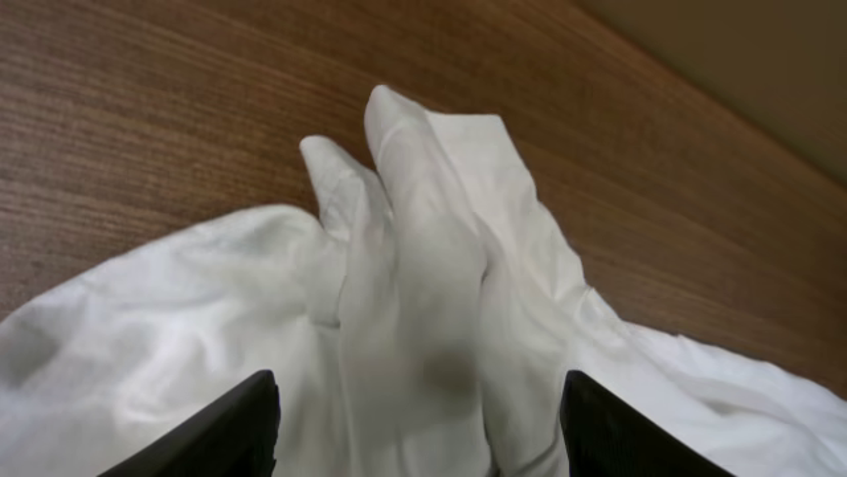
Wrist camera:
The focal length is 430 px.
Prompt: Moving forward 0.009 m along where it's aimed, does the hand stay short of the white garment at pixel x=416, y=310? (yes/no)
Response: yes

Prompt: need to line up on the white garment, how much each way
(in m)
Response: left: 0.001 m and up: 0.007 m

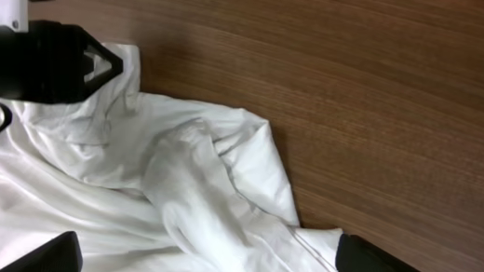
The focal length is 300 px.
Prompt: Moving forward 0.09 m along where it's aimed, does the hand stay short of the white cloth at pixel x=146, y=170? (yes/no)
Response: yes

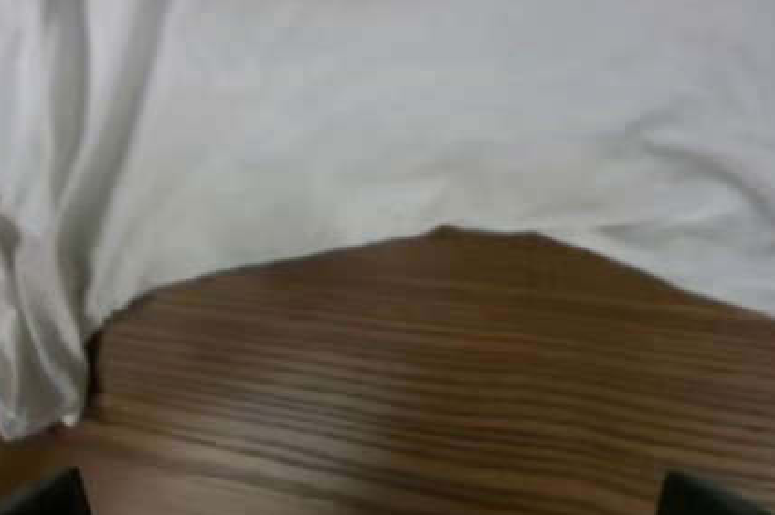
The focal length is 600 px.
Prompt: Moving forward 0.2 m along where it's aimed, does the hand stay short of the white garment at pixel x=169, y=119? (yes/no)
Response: yes

